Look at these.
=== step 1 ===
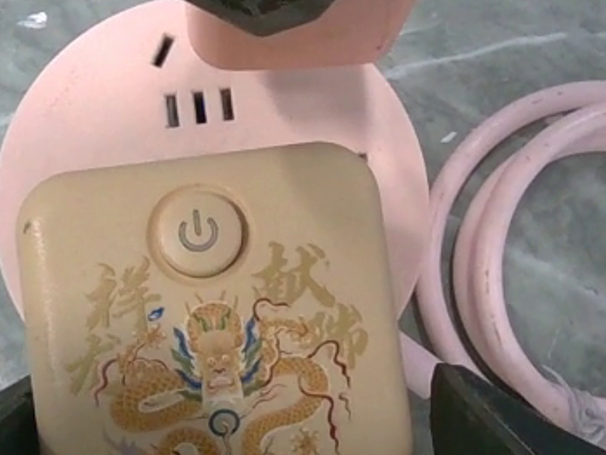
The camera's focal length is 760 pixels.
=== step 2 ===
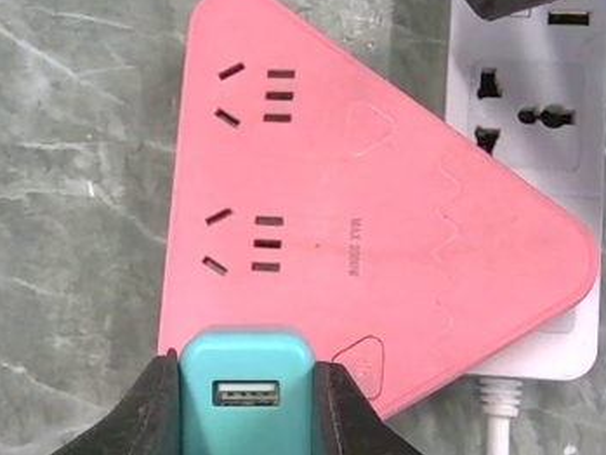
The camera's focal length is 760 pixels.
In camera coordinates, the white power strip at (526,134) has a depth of 24 cm.
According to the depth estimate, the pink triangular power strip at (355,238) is 20 cm from the camera.
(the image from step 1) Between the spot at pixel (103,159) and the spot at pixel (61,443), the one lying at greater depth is the spot at pixel (103,159).
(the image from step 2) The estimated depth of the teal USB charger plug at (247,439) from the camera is 14 cm.
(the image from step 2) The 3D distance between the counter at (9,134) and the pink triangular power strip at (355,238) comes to 11 cm.
